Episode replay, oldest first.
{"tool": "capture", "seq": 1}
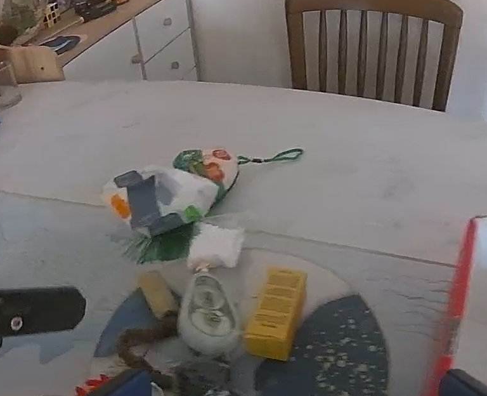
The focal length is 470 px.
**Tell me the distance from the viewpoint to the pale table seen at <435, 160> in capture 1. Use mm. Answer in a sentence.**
The depth of the pale table seen at <435, 160> in capture 1 is 535mm.

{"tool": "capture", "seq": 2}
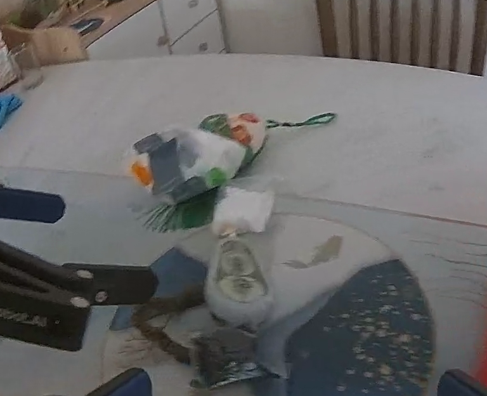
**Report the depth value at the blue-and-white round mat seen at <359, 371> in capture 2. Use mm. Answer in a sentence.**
Along the camera's viewing axis, the blue-and-white round mat seen at <359, 371> in capture 2 is 289mm out.

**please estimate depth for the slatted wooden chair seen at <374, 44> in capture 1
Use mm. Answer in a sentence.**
The slatted wooden chair seen at <374, 44> in capture 1 lies at roughly 1200mm from the camera.

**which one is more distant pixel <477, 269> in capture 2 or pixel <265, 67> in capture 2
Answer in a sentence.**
For pixel <477, 269> in capture 2 versus pixel <265, 67> in capture 2, the deeper object is pixel <265, 67> in capture 2.

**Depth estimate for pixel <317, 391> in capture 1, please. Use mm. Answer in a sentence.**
The range from the camera to pixel <317, 391> in capture 1 is 328mm.

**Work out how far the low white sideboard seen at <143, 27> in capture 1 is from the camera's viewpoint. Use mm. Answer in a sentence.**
The distance from the camera to the low white sideboard seen at <143, 27> in capture 1 is 1146mm.

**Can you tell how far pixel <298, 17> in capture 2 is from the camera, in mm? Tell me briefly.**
Pixel <298, 17> in capture 2 is at a depth of 1304mm.

